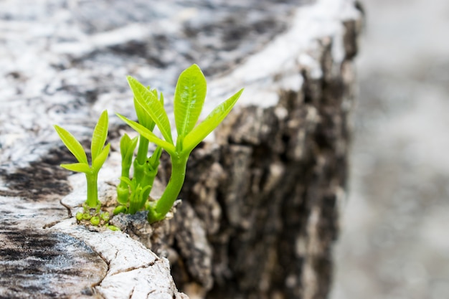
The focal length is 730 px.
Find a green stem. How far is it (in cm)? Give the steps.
Pixel: (170, 189)
Opposite edges: (155, 221), (187, 154)
Span in pixels = √((187 − 155)² + (221 − 154)²) = 74 px
Physical span ≈ 3.0 cm
Depth = focal length × physical span / span in pixels = 730 × 3.0 / 74 = 29.6 cm
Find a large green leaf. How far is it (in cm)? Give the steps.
Pixel: (188, 99)
Opposite edges: (181, 138), (195, 64)
Span in pixels = √((195 − 181)² + (138 − 64)²) = 75 px
Physical span ≈ 2.9 cm
Depth = focal length × physical span / span in pixels = 730 × 2.9 / 75 = 28.2 cm
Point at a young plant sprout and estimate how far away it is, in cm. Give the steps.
Pixel: (183, 129)
Opposite edges: (148, 219), (195, 64)
Span in pixels = √((195 − 148)² + (219 − 64)²) = 162 px
Physical span ≈ 6.2 cm
Depth = focal length × physical span / span in pixels = 730 × 6.2 / 162 = 27.9 cm
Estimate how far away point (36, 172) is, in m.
0.33
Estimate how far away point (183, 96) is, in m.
0.28
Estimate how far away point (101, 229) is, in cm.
28.9
